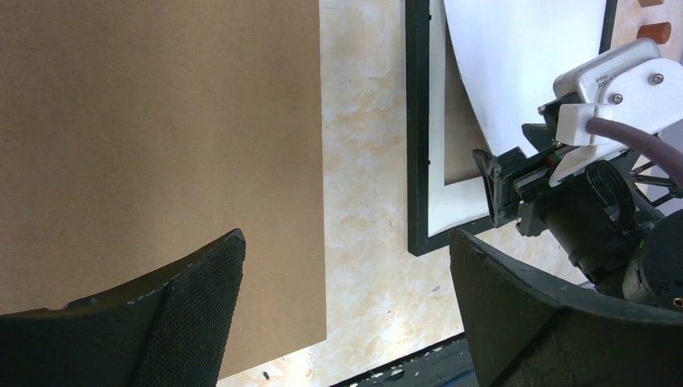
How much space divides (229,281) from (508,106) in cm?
38.0

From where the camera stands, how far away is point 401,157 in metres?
0.337

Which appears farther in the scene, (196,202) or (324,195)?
(324,195)

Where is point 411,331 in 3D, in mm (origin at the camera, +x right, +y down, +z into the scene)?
(74, 160, 403)

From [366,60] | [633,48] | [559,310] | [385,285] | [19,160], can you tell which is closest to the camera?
[559,310]

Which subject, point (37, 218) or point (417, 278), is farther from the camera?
point (417, 278)

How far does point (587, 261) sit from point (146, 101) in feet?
0.981

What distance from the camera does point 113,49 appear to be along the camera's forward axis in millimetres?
205

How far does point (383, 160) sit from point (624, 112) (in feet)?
0.617

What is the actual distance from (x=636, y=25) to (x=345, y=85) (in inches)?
19.97

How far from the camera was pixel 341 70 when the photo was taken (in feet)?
0.932

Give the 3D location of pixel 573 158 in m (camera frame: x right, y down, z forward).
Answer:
(0.136, -0.021, 0.207)

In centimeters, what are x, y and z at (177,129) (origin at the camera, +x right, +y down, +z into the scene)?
(-11.4, -4.3, 23.2)

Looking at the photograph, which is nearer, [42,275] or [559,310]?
[559,310]

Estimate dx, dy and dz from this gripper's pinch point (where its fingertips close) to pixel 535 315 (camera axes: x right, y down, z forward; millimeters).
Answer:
(44, 10, -68)

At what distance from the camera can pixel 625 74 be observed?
166 millimetres

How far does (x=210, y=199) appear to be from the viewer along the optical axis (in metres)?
0.253

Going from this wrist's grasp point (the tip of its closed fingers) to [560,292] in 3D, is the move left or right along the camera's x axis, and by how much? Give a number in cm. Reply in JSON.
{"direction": "right", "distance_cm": 5.1}

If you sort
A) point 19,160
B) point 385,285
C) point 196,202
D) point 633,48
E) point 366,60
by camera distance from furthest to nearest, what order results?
1. point 385,285
2. point 366,60
3. point 196,202
4. point 19,160
5. point 633,48

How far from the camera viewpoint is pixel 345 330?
350 millimetres

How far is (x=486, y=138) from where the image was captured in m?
0.389

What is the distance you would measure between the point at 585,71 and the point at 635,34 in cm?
49.4

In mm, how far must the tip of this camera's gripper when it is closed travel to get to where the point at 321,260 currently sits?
173

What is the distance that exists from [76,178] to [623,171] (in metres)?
0.351

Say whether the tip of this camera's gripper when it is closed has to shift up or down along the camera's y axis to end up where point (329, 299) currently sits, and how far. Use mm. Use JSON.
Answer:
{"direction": "down", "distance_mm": 81}

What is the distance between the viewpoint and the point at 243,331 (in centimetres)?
29.1

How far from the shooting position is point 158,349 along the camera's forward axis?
0.262 feet
